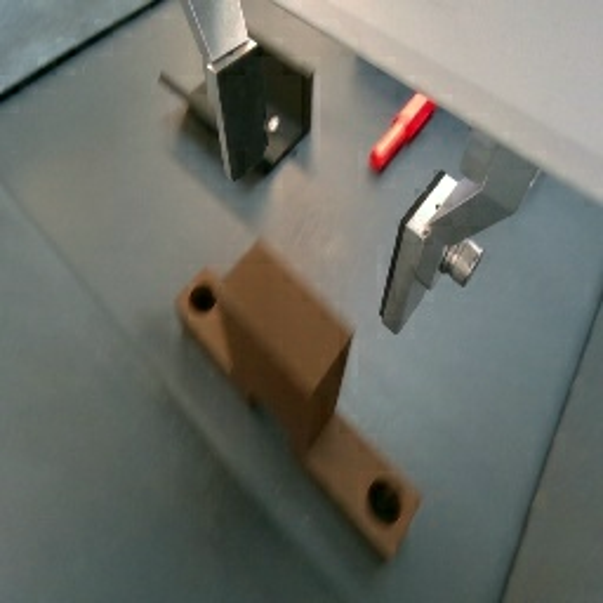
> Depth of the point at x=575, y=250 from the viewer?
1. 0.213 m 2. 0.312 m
2
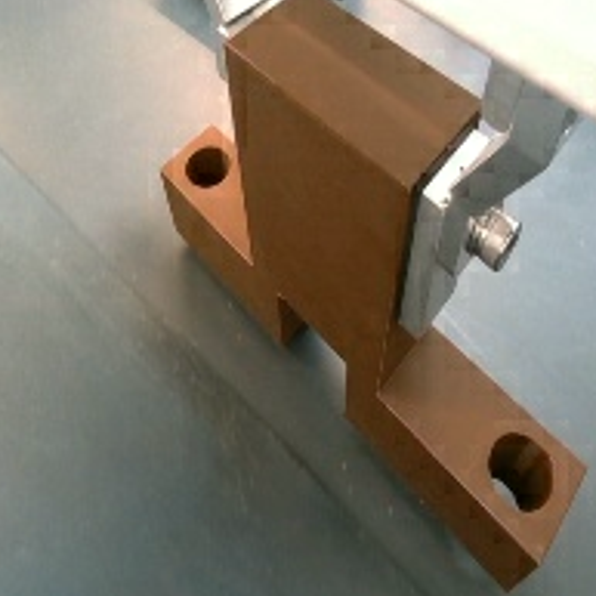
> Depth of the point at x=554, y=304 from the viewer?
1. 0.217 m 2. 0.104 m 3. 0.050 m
1
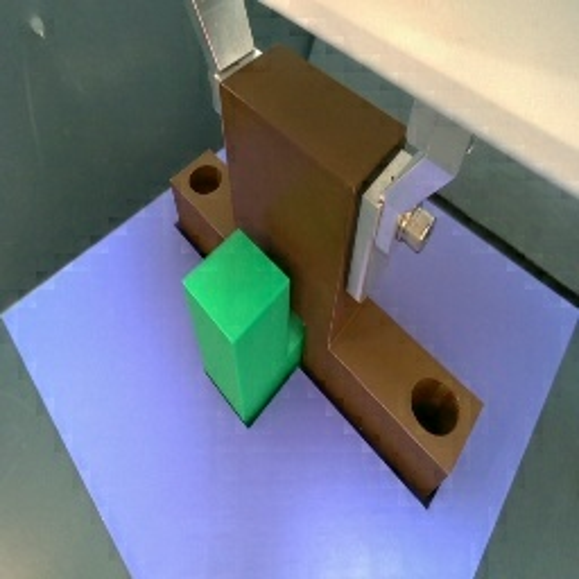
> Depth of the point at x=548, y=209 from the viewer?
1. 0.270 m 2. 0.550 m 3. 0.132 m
1
